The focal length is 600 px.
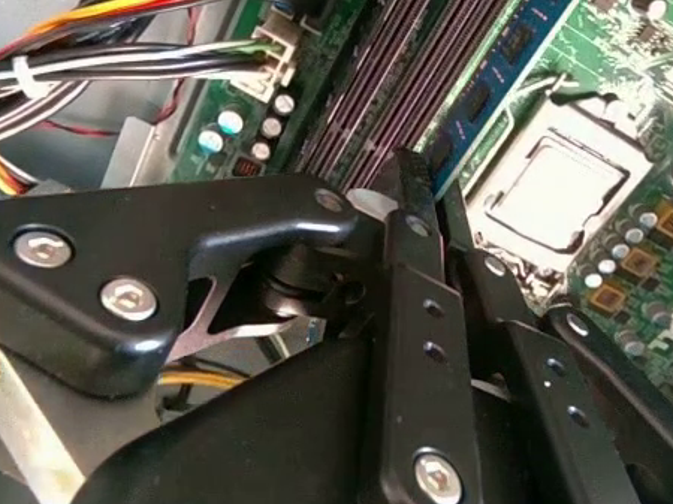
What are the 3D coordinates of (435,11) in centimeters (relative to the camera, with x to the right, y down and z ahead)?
(3.0, -7.2, 17.2)

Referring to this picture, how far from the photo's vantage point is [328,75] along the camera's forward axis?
0.177 metres

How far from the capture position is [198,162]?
0.673 ft

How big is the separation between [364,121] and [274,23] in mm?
42

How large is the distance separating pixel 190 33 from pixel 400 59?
6.7 cm

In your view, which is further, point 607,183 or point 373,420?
point 607,183

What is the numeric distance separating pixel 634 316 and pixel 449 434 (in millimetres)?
188

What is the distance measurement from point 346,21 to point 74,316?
0.429 ft

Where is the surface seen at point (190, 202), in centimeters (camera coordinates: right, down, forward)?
(-2.3, -0.8, 9.7)

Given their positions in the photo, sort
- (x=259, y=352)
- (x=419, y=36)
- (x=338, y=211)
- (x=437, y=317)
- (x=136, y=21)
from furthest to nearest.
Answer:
(x=259, y=352)
(x=419, y=36)
(x=136, y=21)
(x=338, y=211)
(x=437, y=317)

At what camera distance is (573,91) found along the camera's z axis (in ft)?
0.601

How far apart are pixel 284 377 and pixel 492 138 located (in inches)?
5.44

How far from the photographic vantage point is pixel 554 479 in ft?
0.249

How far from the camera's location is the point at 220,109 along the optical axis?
0.632ft

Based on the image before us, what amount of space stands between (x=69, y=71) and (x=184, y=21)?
0.063 metres

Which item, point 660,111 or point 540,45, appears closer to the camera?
point 540,45

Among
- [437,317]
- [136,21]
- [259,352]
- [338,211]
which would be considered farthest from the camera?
[259,352]

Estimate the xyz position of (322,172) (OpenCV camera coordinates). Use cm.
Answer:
(-0.4, -2.6, 19.6)

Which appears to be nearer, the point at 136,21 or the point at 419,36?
the point at 136,21

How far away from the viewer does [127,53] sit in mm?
137

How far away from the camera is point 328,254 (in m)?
0.112

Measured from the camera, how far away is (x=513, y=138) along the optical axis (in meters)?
0.191

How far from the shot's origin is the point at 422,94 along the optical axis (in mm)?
183
